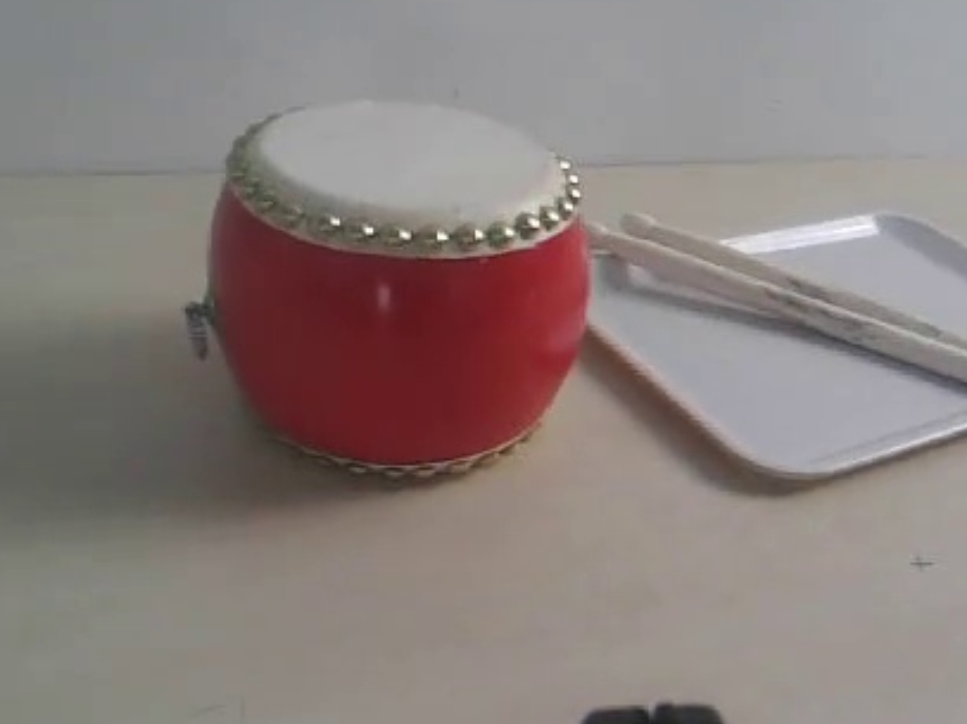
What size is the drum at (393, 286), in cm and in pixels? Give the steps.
True size ~ 13.1 cm
Opposite edges: (211, 242), (583, 333)
Size in the image = sqrt((583 - 211)**2 + (333 - 242)**2) = 383 px
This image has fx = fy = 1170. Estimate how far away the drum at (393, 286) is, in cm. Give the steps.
Distance from the camera = focal length * true size / size in the image = 1170 * 13.1 / 383 = 40.0 cm
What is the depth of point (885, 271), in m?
0.640
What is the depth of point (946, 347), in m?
0.549
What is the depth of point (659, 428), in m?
0.486
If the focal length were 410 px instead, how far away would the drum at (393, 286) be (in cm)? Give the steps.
Distance from the camera = focal length * true size / size in the image = 410 * 13.1 / 383 = 14.0 cm
